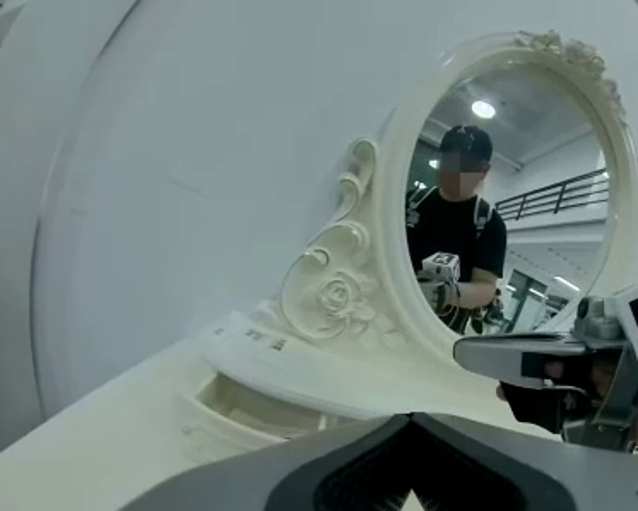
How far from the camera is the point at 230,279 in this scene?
44.5 centimetres

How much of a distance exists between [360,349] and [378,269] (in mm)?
132

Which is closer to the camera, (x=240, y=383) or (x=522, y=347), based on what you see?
(x=522, y=347)

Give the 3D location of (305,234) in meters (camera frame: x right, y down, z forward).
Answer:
(-0.021, -0.031, 0.408)

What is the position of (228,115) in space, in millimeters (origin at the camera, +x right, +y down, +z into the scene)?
(-168, -246, 454)

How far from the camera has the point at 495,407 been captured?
0.333m

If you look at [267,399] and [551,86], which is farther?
[551,86]

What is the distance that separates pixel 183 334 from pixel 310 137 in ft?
1.317

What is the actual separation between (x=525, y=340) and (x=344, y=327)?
0.908 feet

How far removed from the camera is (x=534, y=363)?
122mm

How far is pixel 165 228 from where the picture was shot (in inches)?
18.73

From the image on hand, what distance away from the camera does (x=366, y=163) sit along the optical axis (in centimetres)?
37.7

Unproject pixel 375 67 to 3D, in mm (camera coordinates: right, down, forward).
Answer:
(73, -315, 386)

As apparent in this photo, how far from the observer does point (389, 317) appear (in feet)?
1.253

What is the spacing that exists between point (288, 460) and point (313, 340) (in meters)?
0.339

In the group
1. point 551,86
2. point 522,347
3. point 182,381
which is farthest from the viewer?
point 551,86

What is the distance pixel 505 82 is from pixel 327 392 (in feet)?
1.946

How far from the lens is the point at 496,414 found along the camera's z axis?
12.45 inches

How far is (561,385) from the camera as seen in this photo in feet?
0.352

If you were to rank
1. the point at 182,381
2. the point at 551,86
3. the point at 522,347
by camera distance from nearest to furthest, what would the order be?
the point at 522,347 < the point at 182,381 < the point at 551,86

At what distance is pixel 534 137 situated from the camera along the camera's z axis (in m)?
0.362

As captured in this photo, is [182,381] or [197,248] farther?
[197,248]

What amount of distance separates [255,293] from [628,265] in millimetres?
735
